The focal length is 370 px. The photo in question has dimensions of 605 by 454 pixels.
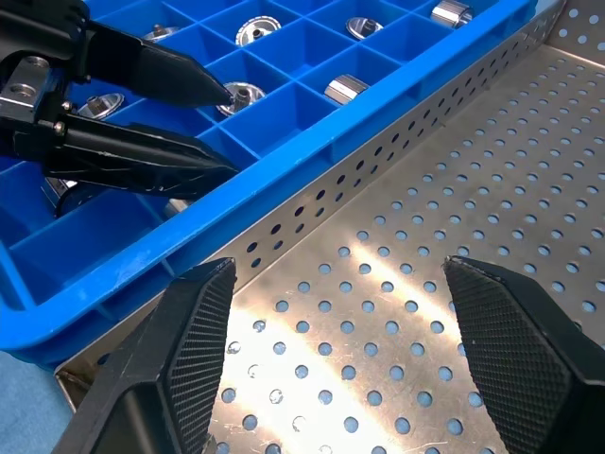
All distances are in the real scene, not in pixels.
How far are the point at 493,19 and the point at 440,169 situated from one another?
10.0 cm

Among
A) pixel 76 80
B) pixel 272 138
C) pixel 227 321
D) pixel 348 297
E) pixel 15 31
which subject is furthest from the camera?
pixel 272 138

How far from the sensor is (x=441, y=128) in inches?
10.66

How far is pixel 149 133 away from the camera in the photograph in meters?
0.149

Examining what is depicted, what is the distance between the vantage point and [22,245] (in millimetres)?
160

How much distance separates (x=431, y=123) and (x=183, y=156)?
176 mm

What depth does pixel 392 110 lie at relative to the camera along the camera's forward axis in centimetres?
20.8

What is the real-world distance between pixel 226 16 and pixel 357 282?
0.737 ft

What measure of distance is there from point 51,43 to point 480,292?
0.514 ft

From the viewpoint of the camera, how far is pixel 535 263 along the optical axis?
0.209m

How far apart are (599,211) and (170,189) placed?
25.1cm

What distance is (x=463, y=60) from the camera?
23.3 centimetres

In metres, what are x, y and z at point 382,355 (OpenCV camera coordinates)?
(0.042, 0.064, 0.182)

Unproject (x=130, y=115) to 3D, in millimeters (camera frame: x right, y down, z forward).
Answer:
(-95, -63, 213)

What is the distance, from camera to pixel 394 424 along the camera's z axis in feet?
0.541

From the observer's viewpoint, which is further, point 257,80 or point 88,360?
point 257,80

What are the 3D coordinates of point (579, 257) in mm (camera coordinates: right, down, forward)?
(162, 19, 210)

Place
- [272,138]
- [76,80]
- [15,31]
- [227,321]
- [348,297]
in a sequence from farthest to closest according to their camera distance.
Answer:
[272,138] > [348,297] > [76,80] > [15,31] > [227,321]

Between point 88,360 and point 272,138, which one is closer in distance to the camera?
point 88,360

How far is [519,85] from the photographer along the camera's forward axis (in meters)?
0.297

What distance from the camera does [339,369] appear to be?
7.05 inches

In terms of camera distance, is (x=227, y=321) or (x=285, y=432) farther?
(x=285, y=432)

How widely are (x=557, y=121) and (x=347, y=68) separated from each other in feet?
0.540
